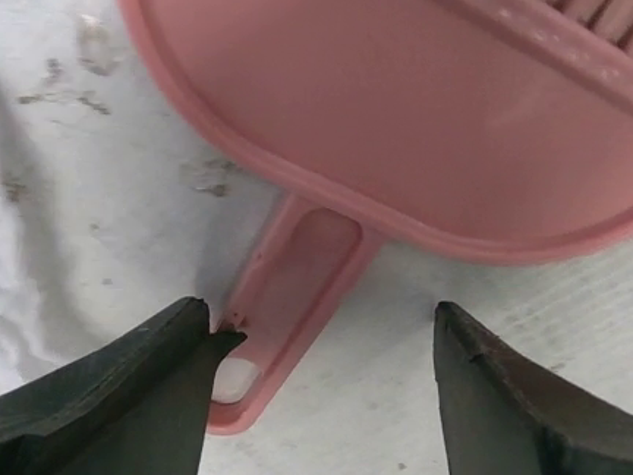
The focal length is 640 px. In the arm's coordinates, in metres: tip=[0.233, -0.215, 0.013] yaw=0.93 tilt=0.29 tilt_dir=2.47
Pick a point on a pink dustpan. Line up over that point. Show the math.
Pink dustpan: at (460, 132)
Going straight down, the gripper lands at: (320, 306)
Error right in the picture ≈ 0.028 m
Error up in the picture ≈ 0.047 m
Picture right, in the arm's axes = (cos(yaw), sin(yaw)) = (cos(0.93), sin(0.93)) = (0.598, 0.802)
Picture up, in the arm's axes = (-sin(yaw), cos(yaw)) = (-0.802, 0.598)
Move = error right × picture right + error up × picture up = 0.028 × (0.598, 0.802) + 0.047 × (-0.802, 0.598) = (-0.021, 0.051) m
Target = tip + move = (0.233, -0.215) + (-0.021, 0.051) = (0.212, -0.164) m
Distance to move = √((-0.021)² + 0.051²) = 0.055 m
Already lined up (within 0.02 m)? 0.055 ≥ 0.02, so no
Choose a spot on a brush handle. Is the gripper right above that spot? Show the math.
Brush handle: at (312, 254)
Going straight down, the gripper lands at: (320, 306)
Error right in the picture ≈ -0.002 m
Error up in the picture ≈ 0.015 m
Picture right, in the arm's axes = (cos(yaw), sin(yaw)) = (cos(0.93), sin(0.93)) = (0.598, 0.802)
Picture up, in the arm's axes = (-sin(yaw), cos(yaw)) = (-0.802, 0.598)
Move = error right × picture right + error up × picture up = -0.002 × (0.598, 0.802) + 0.015 × (-0.802, 0.598) = (-0.013, 0.007) m
Target = tip + move = (0.233, -0.215) + (-0.013, 0.007) = (0.220, -0.208) m
Distance to move = √((-0.013)² + 0.007²) = 0.015 m
Lined up (within 0.02 m)? 0.015 < 0.02, so yes
